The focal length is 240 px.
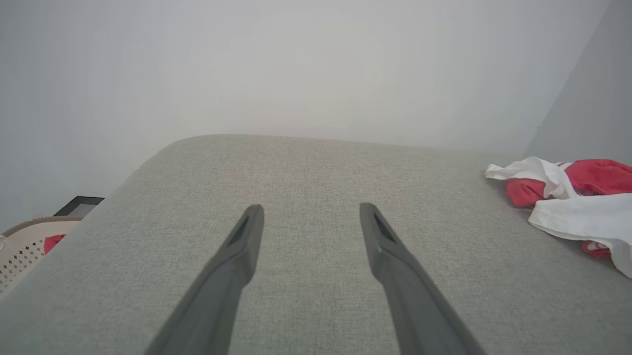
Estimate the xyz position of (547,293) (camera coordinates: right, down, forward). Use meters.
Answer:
(0.211, 0.096, 0.210)

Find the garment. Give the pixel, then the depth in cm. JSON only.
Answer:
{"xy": [577, 201], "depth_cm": 25.4}

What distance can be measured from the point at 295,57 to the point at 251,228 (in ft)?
1.831

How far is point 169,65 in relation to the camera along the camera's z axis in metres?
0.557

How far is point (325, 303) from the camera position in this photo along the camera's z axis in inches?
7.61

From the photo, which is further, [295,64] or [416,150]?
[295,64]

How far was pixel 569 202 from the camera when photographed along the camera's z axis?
25.8 centimetres

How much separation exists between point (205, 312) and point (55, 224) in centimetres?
77.1

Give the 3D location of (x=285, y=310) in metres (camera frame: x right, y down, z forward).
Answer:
(-0.024, 0.096, 0.187)

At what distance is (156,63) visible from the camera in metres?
0.553

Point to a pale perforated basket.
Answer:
(24, 243)

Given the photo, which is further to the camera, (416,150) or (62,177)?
(62,177)

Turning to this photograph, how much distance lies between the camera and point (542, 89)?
23.37 inches

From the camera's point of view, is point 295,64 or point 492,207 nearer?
point 492,207

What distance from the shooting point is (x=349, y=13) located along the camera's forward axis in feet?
1.644

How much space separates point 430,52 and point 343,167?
40.3 centimetres

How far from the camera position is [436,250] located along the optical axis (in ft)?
0.788

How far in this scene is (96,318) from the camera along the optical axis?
17.7cm

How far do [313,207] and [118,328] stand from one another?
0.197 meters
